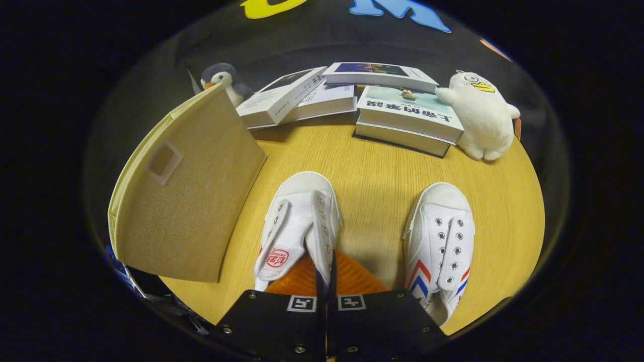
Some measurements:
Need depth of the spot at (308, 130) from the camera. 32.2 centimetres
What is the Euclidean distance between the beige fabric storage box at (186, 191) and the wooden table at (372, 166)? 25.3 centimetres
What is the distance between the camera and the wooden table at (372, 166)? 24.5 centimetres
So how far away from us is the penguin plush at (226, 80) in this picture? 26.2 centimetres
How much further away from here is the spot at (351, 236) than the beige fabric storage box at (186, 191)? 6.4 centimetres
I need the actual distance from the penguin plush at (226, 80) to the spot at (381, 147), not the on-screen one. 40.5 centimetres
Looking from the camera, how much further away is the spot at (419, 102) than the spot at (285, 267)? 10.9 centimetres
